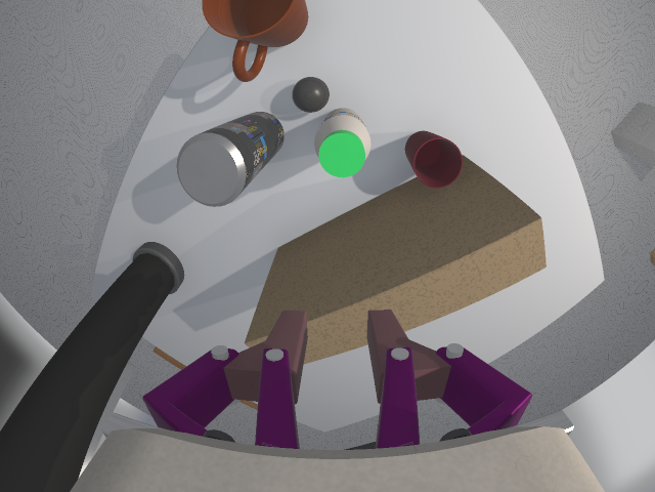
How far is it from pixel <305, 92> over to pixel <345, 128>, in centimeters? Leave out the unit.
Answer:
7.9
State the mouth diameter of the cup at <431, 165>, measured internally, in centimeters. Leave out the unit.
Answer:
4.5
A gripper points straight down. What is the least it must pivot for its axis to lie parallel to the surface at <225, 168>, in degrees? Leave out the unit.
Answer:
90
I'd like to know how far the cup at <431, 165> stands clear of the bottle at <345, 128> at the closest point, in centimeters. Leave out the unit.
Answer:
4.3
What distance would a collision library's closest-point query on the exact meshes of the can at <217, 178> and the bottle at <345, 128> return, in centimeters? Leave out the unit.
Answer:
4.0
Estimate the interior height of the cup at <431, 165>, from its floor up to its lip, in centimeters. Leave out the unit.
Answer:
5.5
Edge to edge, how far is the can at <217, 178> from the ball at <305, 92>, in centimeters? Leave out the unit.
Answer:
2.6
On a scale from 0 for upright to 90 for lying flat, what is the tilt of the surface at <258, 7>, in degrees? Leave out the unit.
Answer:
89
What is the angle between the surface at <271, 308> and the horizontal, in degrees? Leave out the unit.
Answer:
90
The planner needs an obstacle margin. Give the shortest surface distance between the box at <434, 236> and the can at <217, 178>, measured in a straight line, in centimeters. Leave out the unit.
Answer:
10.0
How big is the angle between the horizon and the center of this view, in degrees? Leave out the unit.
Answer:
57
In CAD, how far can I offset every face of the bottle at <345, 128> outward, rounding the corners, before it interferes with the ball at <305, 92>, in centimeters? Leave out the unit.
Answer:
0.9
